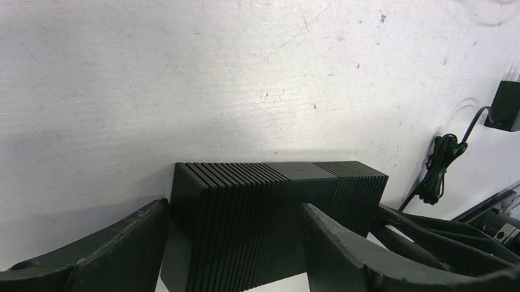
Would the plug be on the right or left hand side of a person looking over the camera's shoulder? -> Right.
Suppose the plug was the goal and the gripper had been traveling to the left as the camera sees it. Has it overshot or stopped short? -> Overshot.
